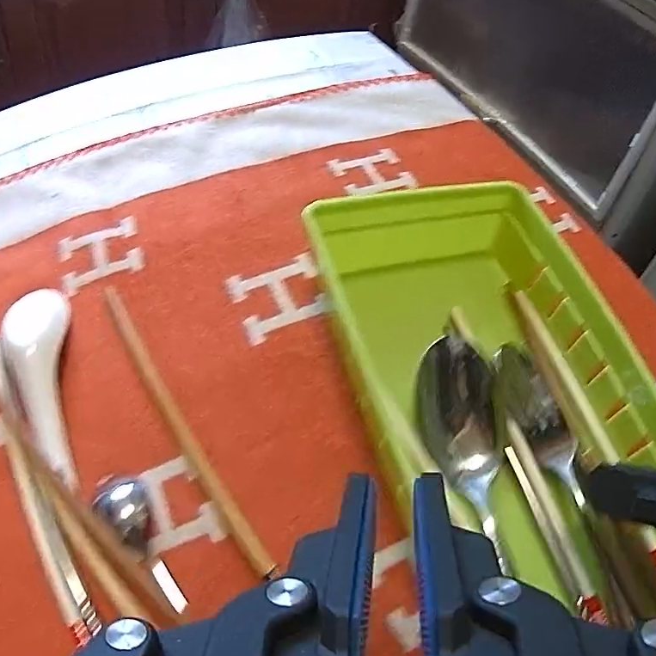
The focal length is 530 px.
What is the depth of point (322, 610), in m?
0.073
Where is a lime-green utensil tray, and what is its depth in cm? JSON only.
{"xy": [398, 255], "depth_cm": 27.6}
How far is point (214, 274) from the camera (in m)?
0.262
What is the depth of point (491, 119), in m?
0.794
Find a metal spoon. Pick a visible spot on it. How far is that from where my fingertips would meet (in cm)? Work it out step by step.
Where the fingertips would meet: at (395, 481), depth ≈ 13.1 cm
Metal spoon: at (455, 411), depth ≈ 21.3 cm
Ahead = object depth − fingertip depth = 21.3 − 13.1 = 8.2 cm
Right of the fingertips ≈ 2.4 cm
Down from the fingertips ≈ -0.7 cm
Straight-line distance = √(ahead² + right² + down²) = √(8.2² + 2.4² + (-0.7)²) = 8.6 cm
